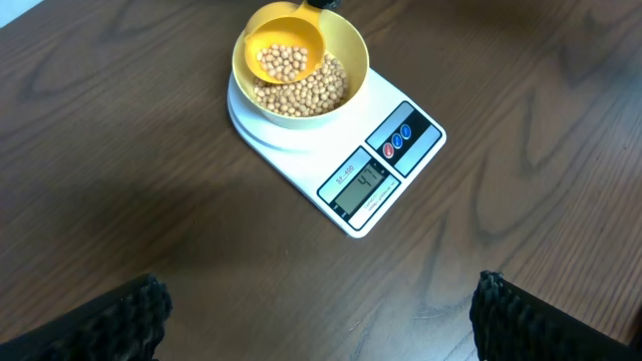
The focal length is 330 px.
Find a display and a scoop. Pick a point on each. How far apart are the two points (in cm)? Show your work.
Display: at (366, 181), depth ≈ 31.7 cm
Scoop: at (284, 25), depth ≈ 29.6 cm
Offset in the image plane ≈ 16.1 cm
Depth offset = 31.7 − 29.6 = 2.1 cm
Distance = √(offset in the image plane² + depth offset²) = √(16.1² + 2.1²) = 16.2 cm
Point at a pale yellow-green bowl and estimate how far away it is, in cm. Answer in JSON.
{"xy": [344, 40], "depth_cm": 30.9}
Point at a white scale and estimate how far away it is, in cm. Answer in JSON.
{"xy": [353, 160], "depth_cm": 32.0}
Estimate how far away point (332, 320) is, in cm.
29.1
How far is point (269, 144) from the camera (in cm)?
31.1
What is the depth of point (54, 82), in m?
0.360
